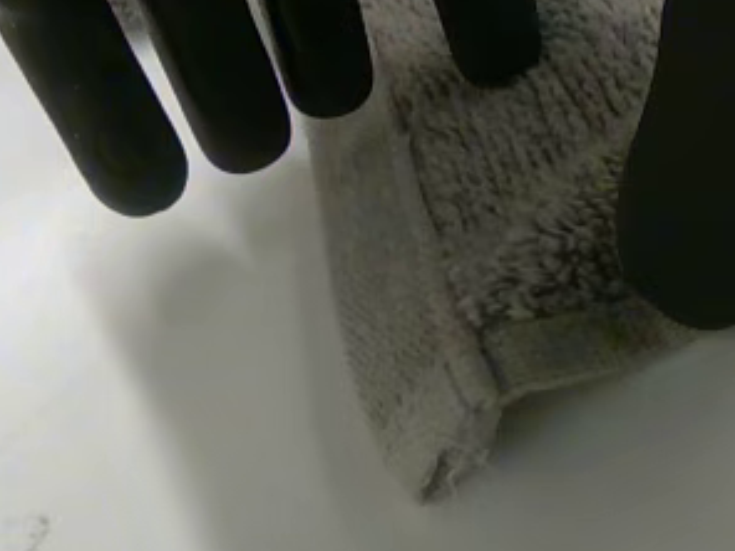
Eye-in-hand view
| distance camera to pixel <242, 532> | 12.1 cm. |
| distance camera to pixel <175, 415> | 14.3 cm. |
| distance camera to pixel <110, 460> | 14.3 cm. |
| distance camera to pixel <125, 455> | 14.2 cm. |
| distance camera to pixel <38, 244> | 20.6 cm. |
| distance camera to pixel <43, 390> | 16.6 cm. |
